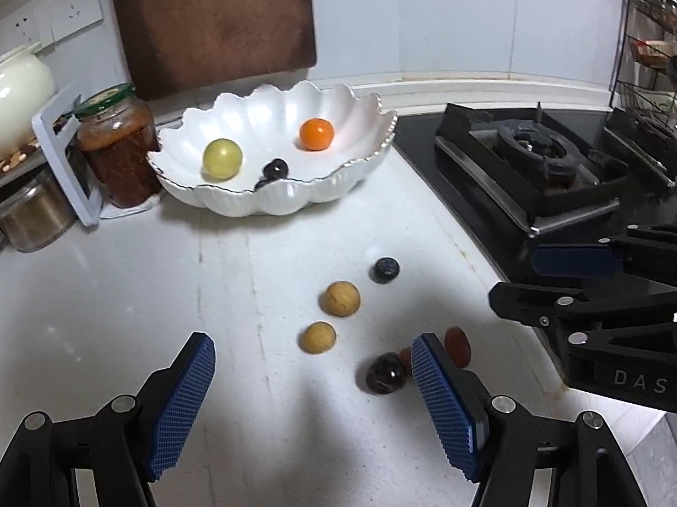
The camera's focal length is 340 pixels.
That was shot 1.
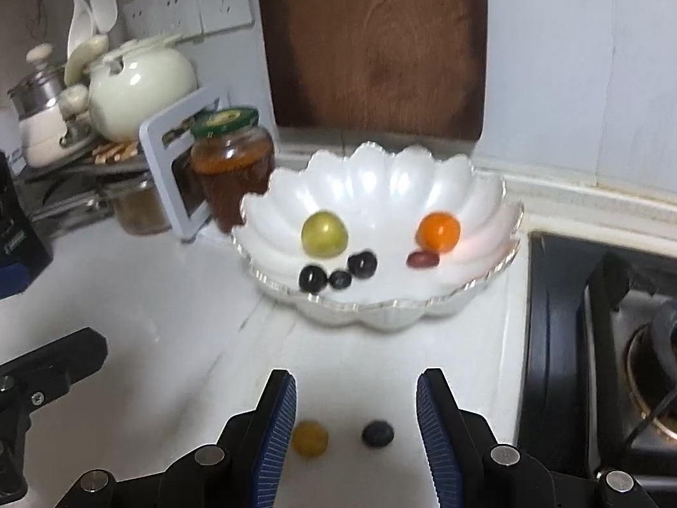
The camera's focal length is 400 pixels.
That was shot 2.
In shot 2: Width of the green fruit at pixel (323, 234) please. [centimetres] 4.8 cm
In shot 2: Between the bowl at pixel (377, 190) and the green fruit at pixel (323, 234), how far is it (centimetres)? 12.4 cm
